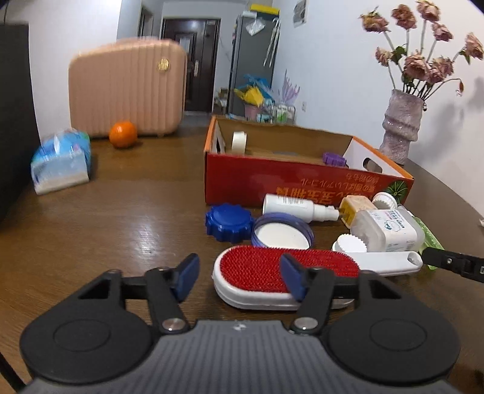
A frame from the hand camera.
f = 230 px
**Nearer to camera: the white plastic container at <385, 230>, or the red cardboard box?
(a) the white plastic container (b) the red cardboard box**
a

